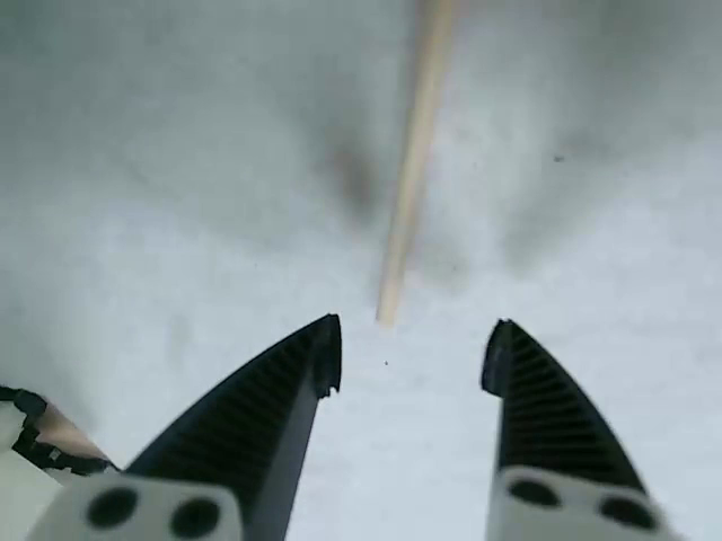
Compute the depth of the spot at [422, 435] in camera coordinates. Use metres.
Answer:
Roughly 0.192m.
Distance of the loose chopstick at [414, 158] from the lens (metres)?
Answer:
Roughly 0.134m.
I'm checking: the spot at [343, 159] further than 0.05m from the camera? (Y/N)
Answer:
Y.
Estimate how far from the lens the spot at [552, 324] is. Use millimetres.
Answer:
Roughly 154mm.
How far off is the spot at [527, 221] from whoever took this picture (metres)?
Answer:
Roughly 0.138m.
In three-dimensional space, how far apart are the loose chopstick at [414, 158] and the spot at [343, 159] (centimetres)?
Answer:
Roughly 1.9cm.
